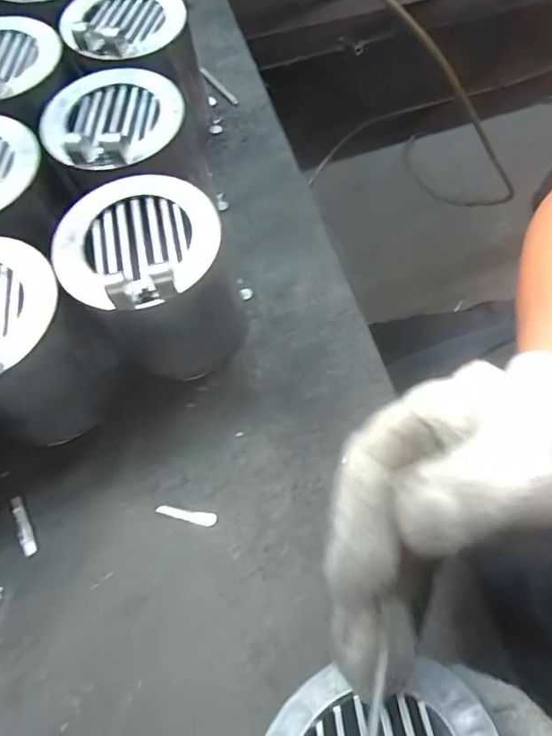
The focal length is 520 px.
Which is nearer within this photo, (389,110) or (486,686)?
(486,686)

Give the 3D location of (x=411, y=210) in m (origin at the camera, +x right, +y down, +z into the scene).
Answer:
(0.348, -0.404, 1.241)

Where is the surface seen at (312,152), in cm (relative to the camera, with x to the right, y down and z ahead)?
(10.7, -63.5, 143.1)

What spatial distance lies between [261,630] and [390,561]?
0.17 metres

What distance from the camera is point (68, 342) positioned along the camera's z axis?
36.5cm

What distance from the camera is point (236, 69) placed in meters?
0.48

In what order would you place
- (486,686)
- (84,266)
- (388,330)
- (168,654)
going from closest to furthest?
1. (486,686)
2. (84,266)
3. (168,654)
4. (388,330)

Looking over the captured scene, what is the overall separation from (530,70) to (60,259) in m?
1.52

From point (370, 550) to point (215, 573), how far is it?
0.583ft

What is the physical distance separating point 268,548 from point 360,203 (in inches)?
42.23

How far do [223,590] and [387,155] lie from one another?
1.22 metres

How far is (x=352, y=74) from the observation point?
1269mm

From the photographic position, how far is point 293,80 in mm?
1233

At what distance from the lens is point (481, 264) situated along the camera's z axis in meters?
1.20

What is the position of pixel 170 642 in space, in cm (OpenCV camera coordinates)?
(-5.5, 14.8, 32.6)

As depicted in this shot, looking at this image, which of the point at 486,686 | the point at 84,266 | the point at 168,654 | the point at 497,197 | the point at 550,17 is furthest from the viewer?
the point at 550,17

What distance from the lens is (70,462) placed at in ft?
1.18

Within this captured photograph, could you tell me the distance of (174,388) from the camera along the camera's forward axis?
37.0 centimetres

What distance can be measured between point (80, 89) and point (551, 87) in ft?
4.56

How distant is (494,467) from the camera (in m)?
0.20

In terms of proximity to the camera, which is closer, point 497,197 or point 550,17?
point 497,197

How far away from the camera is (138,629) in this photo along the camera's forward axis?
33.1cm

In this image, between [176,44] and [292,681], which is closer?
[292,681]
